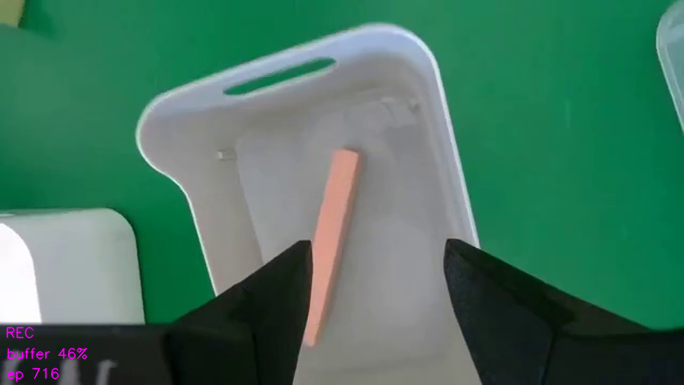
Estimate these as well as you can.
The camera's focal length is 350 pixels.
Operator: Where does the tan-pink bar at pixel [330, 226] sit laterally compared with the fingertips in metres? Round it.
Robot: That's 0.02 m to the left.
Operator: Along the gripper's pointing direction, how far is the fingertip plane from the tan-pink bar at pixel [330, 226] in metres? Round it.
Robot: Around 0.09 m forward.
